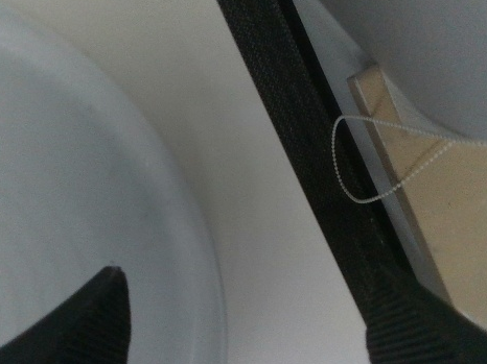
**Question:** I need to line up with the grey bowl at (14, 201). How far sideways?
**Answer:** 7.8 cm to the left

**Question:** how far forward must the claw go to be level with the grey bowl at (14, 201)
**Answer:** About 4.9 cm

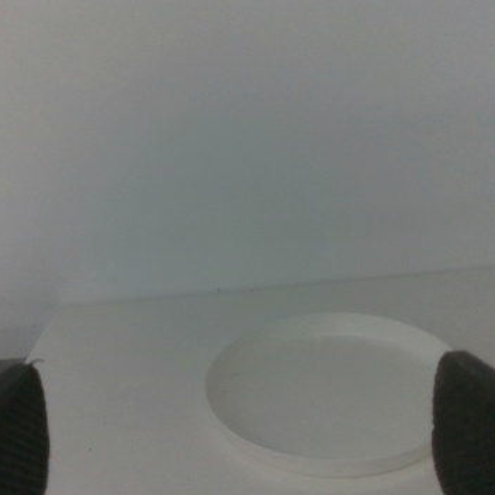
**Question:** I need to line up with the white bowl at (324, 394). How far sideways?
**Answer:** 7.5 cm to the right

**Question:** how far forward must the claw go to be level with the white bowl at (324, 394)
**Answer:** About 30.2 cm

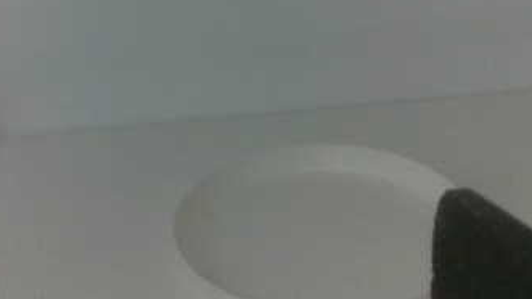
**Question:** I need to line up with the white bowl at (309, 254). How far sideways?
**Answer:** 7.2 cm to the right

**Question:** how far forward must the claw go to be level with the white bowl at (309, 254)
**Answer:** About 28.3 cm

